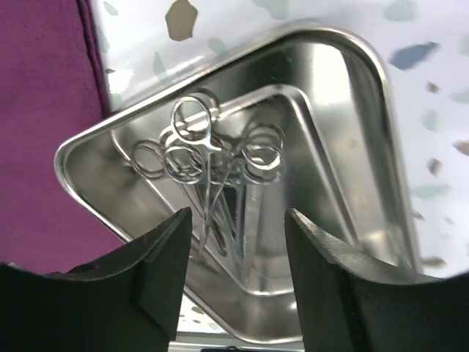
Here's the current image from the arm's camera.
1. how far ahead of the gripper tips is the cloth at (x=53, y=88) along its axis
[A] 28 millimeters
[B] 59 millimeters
[B] 59 millimeters
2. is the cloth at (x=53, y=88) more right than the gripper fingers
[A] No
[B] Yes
[A] No
